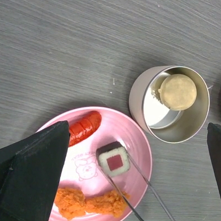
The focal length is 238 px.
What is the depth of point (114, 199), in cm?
35.9
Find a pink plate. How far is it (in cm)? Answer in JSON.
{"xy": [137, 143], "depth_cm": 38.2}
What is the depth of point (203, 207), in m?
0.48
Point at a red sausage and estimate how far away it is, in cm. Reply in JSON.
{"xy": [84, 126], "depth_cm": 33.3}
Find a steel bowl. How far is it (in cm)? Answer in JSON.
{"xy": [139, 102], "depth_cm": 33.5}
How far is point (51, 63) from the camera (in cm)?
33.0
